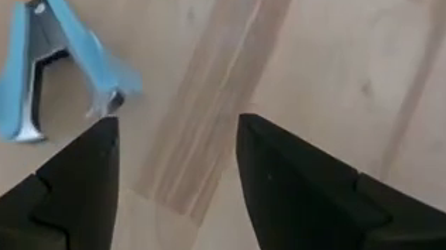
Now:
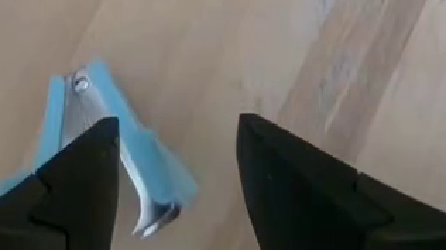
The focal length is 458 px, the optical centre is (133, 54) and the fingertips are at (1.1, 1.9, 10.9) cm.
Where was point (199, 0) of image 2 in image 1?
out of view
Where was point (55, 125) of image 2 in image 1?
[20, 47]
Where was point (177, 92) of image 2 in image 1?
[122, 9]
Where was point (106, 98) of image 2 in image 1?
[62, 18]
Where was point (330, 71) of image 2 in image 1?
out of view
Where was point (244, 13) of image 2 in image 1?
out of view
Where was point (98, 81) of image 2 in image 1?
[54, 4]
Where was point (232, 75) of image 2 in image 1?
out of view
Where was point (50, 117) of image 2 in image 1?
[14, 41]
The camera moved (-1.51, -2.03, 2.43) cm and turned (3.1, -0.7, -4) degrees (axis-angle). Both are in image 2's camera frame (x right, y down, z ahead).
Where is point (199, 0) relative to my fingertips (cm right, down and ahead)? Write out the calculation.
In image 1: out of view, so can't triangulate
Depth ≈ 15.3 cm
Right of the camera = (x − centre x) × depth / focal length = (199 − 133) × 15.3 / 458 = 2.2 cm
Down from the camera = (y − centre y) × depth / focal length = (0 − 54) × 15.3 / 458 = -1.8 cm
Offset = (right, down, depth) − fingertips = (2.2, -1.8, 15.3) − (1.1, 1.9, 10.9) = (1.1, -3.7, 4.4) cm
Between the fingers? no
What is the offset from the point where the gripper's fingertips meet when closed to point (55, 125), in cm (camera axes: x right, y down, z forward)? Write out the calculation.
In image 1: (20, 47)
Lens distortion: small
Without the rotation = (20, 47) rotated by (-3.1, 0.7, 4) degrees = (26, 64)
Disparity in y = 64 − 125 = -61 px
Pixels from centre = 64 − 54 = 10 px
Depth = (focal length × move down − pixels from centre × move ahead) / disparity = (458 × (-2.03) − 10 × 2.43) / (-61) = (-929.74 − 24.3) / (-61) = -954.04 / (-61) = 15.6 cm
Right of the camera = (x − centre x) × depth / focal length = (55 − 133) × 15.6 / 458 = -2.7 cm
Down from the camera = (y − centre y) × depth / focal length = (125 − 54) × 15.6 / 458 = 2.4 cm
Offset = (right, down, depth) − fingertips = (-2.7, 2.4, 15.6) − (1.1, 1.9, 10.9) = (-3.8, 0.5, 4.7) cm
Between the fingers? no
